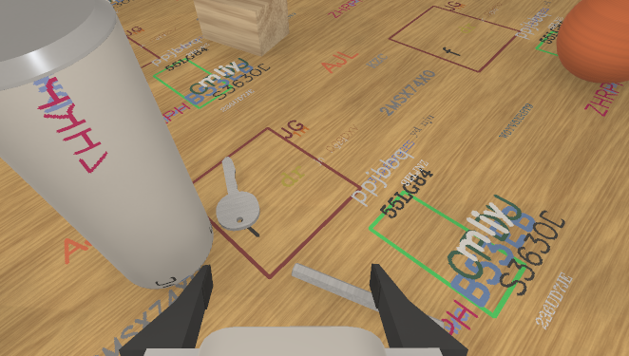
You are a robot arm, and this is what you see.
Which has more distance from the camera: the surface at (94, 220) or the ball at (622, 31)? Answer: the ball at (622, 31)
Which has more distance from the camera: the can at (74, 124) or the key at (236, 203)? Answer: the key
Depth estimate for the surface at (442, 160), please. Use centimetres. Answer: 23.4 centimetres
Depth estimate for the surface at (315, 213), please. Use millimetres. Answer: 209 millimetres
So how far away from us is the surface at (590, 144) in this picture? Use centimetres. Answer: 24.2 centimetres
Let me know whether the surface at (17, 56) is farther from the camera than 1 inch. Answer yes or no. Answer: yes
